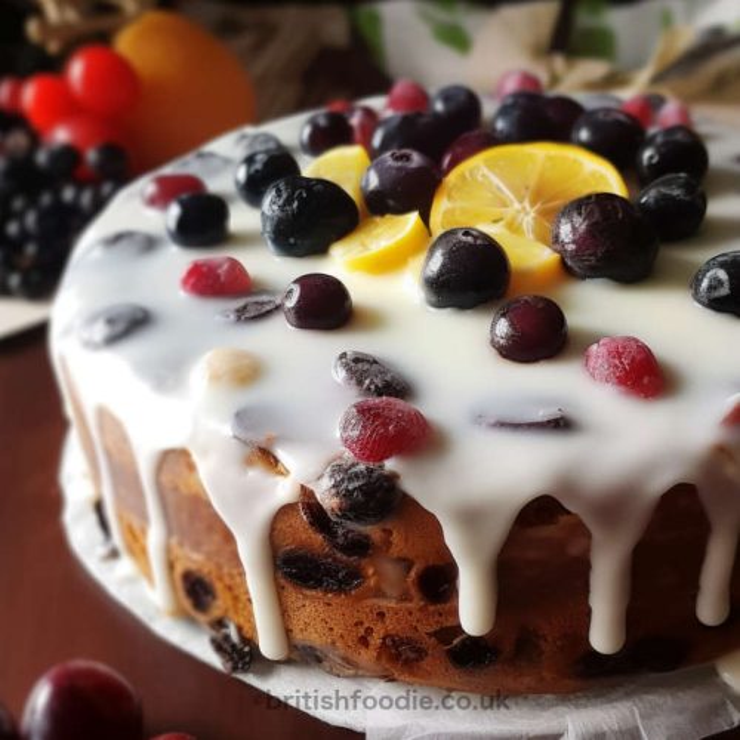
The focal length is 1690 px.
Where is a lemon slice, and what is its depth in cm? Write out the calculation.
Pixel: (520, 187)
Edges: (432, 204), (614, 169)
Apparent size = √((614 − 432)² + (204 − 169)²) = 185 px
True size ≈ 5.3 cm
Depth = focal length × true size ÷ apparent size = 1690 × 5.3 ÷ 185 = 48.4 cm
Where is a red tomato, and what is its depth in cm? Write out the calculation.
Pixel: (102, 80)
Edges: (73, 55), (130, 107)
Apparent size = √((130 − 73)² + (107 − 55)²) = 77 px
True size ≈ 3.0 cm
Depth = focal length × true size ÷ apparent size = 1690 × 3.0 ÷ 77 = 65.8 cm
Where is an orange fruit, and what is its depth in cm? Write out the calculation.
Pixel: (181, 86)
Edges: (166, 11), (191, 148)
Apparent size = √((191 − 166)² + (148 − 11)²) = 139 px
True size ≈ 5.6 cm
Depth = focal length × true size ÷ apparent size = 1690 × 5.6 ÷ 139 = 68.1 cm
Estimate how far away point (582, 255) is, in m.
0.46
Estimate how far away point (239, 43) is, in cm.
80.2
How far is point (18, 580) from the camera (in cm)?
50.3
